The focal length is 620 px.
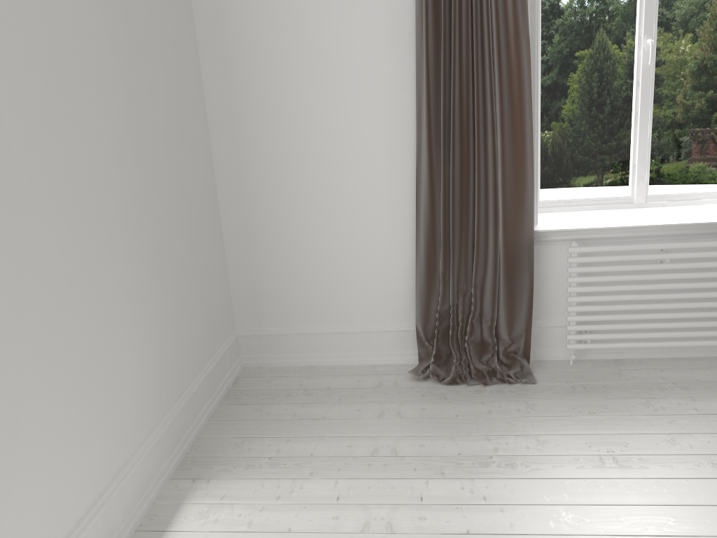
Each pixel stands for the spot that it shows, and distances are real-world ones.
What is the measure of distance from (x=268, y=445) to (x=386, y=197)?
125 centimetres

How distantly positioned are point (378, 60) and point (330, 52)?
22 centimetres

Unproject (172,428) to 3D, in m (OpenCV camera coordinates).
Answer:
(-0.72, 0.62, 2.40)

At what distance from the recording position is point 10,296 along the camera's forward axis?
1.53 meters

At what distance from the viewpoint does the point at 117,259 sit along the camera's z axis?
2.06 meters

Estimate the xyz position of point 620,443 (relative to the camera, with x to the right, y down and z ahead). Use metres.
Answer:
(0.99, 0.66, 2.33)

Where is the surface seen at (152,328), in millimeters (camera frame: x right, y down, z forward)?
(-759, 218, 2292)

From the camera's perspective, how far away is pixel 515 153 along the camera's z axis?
272cm

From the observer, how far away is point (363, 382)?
2989 millimetres

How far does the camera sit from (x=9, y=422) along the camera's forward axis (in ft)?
4.94

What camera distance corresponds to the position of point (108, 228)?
6.57 feet

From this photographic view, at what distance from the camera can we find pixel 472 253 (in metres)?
2.90

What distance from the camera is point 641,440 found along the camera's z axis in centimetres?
234

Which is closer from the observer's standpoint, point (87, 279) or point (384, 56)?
point (87, 279)

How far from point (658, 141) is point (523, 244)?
0.96 m

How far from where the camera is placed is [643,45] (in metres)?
2.96

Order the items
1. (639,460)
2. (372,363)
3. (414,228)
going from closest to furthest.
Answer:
1. (639,460)
2. (414,228)
3. (372,363)

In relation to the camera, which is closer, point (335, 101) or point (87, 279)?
point (87, 279)

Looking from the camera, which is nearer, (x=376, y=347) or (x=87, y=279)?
(x=87, y=279)

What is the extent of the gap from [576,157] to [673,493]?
1728 mm

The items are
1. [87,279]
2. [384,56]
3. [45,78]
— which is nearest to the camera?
[45,78]

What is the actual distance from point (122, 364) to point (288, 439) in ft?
2.59

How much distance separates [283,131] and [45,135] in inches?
53.7
